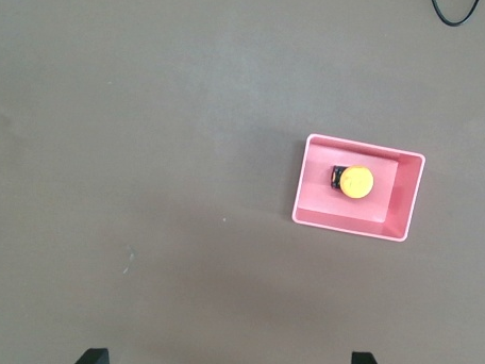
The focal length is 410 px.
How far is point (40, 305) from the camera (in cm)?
59.6
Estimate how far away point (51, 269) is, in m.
0.587
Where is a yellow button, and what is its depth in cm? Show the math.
Position in the image: (356, 183)
Opposite edges: (339, 182), (372, 182)
Size in pixels = 372 - 339 = 33 px
Actual size: about 3.8 cm
Depth = focal length * actual size / size in pixels = 410 * 3.8 / 33 = 47.2 cm
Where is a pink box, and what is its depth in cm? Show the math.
Position in the image: (382, 215)
Opposite edges: (300, 177), (415, 199)
Size in pixels = sqrt((415 - 300)^2 + (199 - 177)^2) = 117 px
Actual size: about 15.2 cm
Depth = focal length * actual size / size in pixels = 410 * 15.2 / 117 = 53.3 cm
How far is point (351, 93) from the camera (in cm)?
54.9
